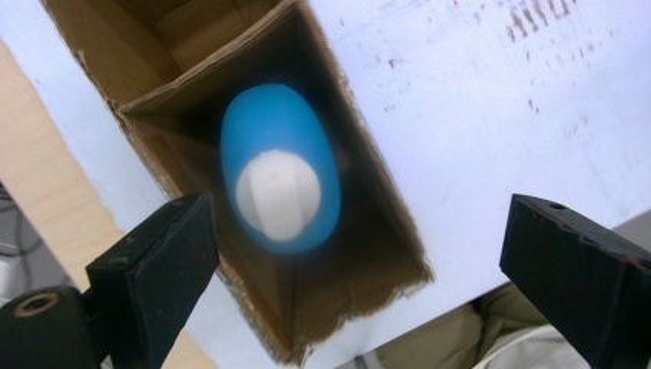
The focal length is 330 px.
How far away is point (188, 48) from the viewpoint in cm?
30.1

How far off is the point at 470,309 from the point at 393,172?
285 millimetres

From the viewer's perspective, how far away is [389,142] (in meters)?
0.322

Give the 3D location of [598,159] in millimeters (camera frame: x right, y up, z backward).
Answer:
(279, 27, -339)

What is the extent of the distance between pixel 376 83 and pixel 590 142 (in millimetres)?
227

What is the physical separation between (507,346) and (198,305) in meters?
0.389

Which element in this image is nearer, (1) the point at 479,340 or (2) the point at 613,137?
(2) the point at 613,137

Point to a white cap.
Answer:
[280, 180]

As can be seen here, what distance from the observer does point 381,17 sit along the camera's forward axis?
306mm

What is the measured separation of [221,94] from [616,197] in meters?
0.401

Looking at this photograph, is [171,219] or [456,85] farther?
[456,85]

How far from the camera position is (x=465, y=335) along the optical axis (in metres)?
0.460

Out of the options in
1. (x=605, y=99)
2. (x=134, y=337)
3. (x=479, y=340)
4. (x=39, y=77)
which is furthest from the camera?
(x=479, y=340)

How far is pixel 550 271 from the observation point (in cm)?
7.9

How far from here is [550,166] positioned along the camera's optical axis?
0.336 m

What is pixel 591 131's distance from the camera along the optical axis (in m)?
0.334

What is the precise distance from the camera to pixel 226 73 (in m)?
0.194

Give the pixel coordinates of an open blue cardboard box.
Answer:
(369, 191)

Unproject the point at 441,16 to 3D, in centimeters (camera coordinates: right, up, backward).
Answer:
(10.7, 15.7, -30.8)
